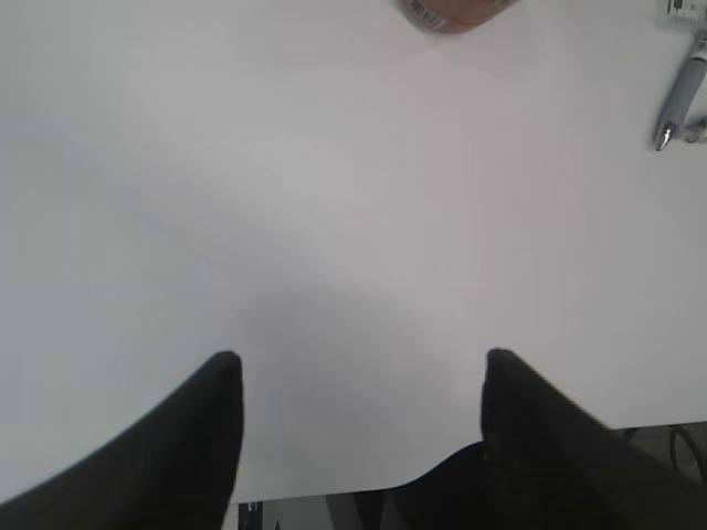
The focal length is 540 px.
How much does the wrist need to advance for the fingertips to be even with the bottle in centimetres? 18.4
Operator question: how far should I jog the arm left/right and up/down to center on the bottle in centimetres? 3.8 right / 8.0 up
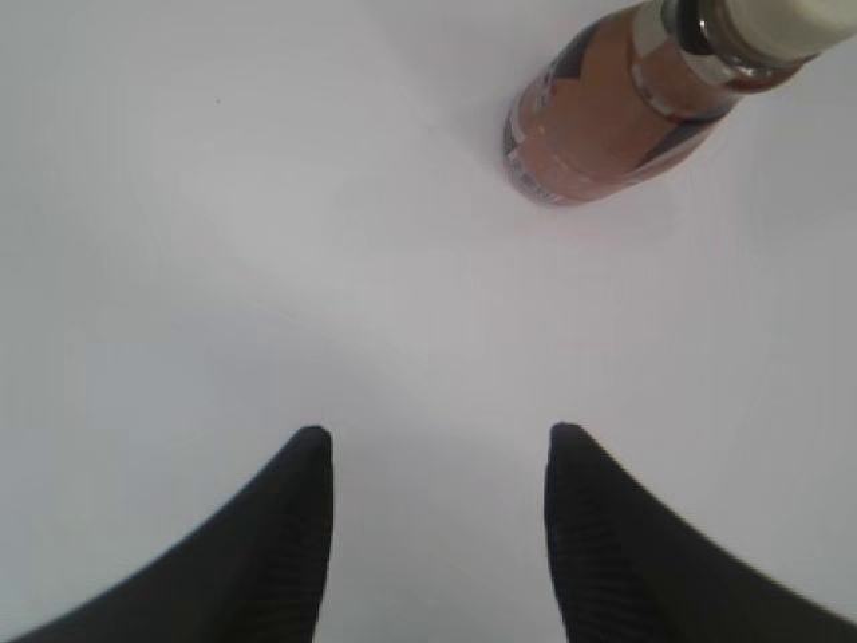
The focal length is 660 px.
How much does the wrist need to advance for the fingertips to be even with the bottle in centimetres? 9.8
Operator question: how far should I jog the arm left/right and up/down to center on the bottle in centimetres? 5.7 right / 6.1 up
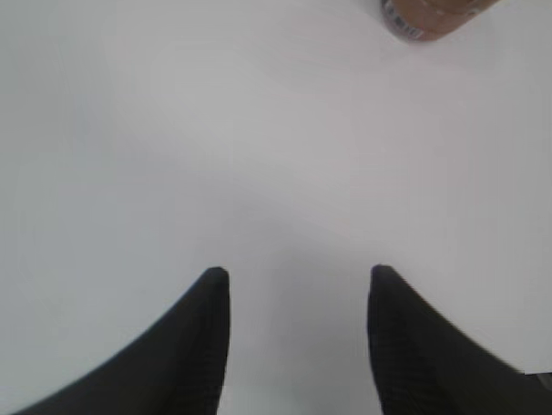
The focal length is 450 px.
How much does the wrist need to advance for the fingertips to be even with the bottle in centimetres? 15.4
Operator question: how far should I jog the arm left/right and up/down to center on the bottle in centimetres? 6.6 right / 7.2 up
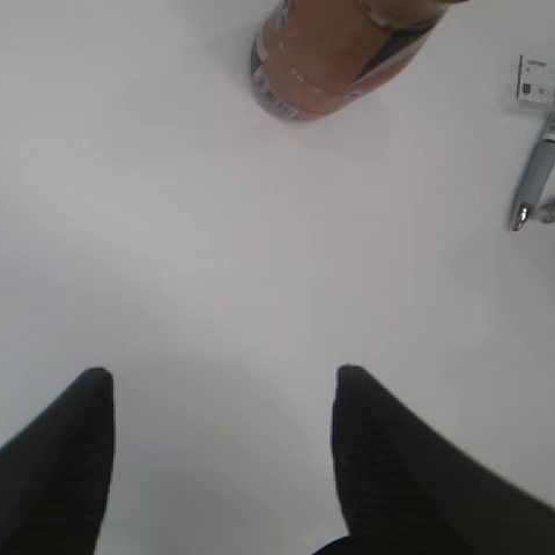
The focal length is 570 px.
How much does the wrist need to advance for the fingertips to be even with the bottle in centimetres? 13.3
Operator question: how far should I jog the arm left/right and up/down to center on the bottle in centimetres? 3.9 right / 6.8 up
